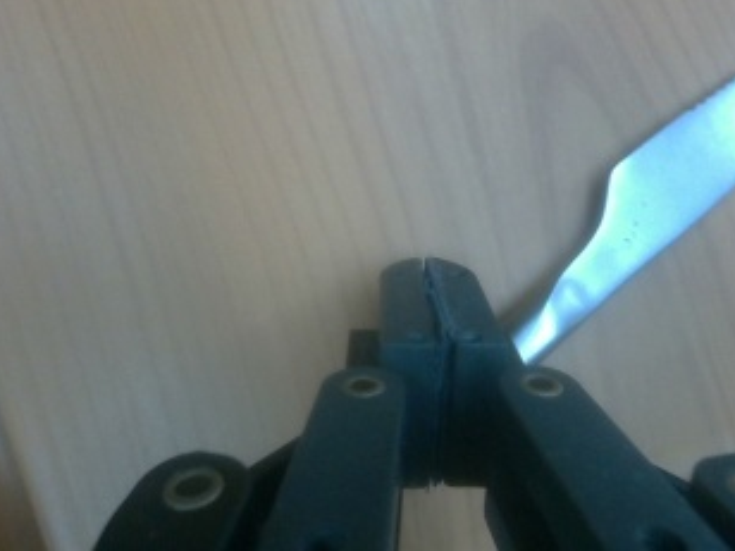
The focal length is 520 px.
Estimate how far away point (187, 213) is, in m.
0.12
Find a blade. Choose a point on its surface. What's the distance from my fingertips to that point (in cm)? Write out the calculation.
Where the fingertips would meet: pixel (417, 294), depth ≈ 11.2 cm
Blade: pixel (686, 172), depth ≈ 12.9 cm
Ahead = object depth - fingertip depth = 12.9 - 11.2 = 1.7 cm
Right of the fingertips ≈ 6.9 cm
Down from the fingertips ≈ -2.9 cm
Distance = sqrt(ahead^2 + right^2 + down^2) = sqrt(1.7^2 + 6.9^2 + (-2.9)^2) = 7.7 cm
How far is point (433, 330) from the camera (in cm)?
7.8
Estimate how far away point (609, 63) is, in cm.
12.8
